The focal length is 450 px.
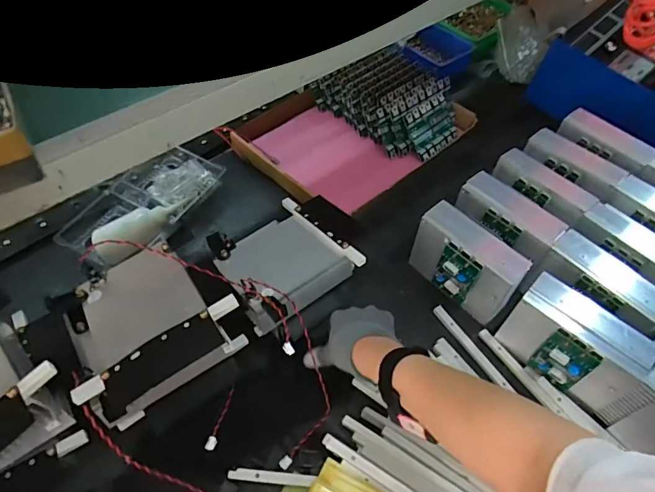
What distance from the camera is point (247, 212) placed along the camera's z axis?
0.81m

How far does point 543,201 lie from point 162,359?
0.61m

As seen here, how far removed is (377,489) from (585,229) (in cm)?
48.8

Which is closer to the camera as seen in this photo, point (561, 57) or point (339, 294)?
point (339, 294)

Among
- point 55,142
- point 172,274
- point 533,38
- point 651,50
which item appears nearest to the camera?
point 55,142

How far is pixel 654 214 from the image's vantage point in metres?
0.69

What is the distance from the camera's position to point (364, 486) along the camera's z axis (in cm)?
51.9

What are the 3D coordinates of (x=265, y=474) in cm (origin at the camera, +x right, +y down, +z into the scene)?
(-7.5, 27.5, 54.5)

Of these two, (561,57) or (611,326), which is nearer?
(611,326)

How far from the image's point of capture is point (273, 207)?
32.65 inches

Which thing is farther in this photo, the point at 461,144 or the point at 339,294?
the point at 461,144

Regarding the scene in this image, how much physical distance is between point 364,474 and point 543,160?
0.60m

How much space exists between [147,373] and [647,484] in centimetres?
41.2

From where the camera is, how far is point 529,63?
1.08 metres

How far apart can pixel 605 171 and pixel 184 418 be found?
0.74 meters

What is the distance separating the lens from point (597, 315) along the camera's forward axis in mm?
578

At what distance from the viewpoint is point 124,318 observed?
51.2cm

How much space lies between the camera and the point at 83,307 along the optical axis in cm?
52.5

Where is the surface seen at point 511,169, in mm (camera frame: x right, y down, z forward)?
(304, -127, 747)

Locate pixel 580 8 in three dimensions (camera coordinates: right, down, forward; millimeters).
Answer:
(602, -563, 1072)

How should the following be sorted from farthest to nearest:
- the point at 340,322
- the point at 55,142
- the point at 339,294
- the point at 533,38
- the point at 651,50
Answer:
the point at 533,38 → the point at 651,50 → the point at 339,294 → the point at 340,322 → the point at 55,142

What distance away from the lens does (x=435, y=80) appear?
0.93 metres

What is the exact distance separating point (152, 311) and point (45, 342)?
0.447ft
